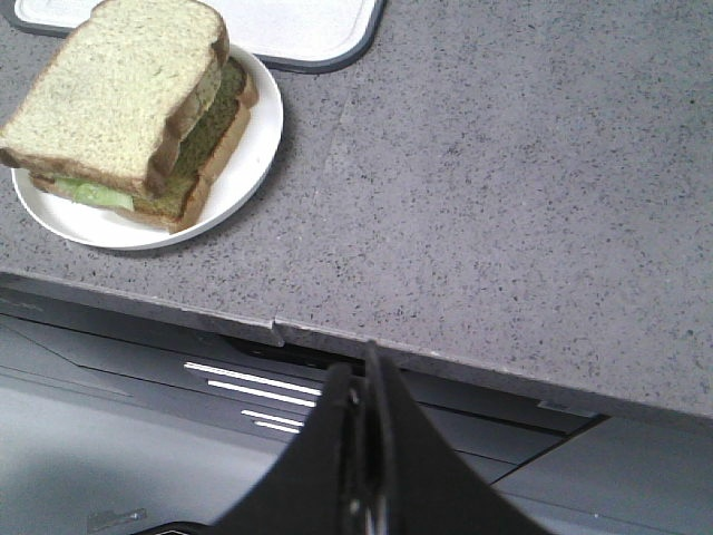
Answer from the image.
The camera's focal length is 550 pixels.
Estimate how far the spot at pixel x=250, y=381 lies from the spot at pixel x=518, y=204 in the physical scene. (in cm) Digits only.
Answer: 36.2
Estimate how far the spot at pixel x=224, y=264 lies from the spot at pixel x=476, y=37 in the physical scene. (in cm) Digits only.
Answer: 25.8
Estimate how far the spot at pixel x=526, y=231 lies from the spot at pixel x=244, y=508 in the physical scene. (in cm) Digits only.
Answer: 30.6
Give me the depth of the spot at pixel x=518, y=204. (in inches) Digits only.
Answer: 13.9
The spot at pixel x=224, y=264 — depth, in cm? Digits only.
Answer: 34.6
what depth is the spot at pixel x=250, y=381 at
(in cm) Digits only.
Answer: 58.9
